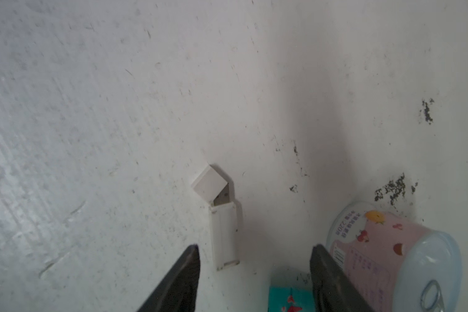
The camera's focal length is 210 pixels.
the white usb drive at pixel (224,236) side relative to gripper (left/right):
Left
TCP approach offset of the white usb drive at pixel (224,236):
35 millimeters
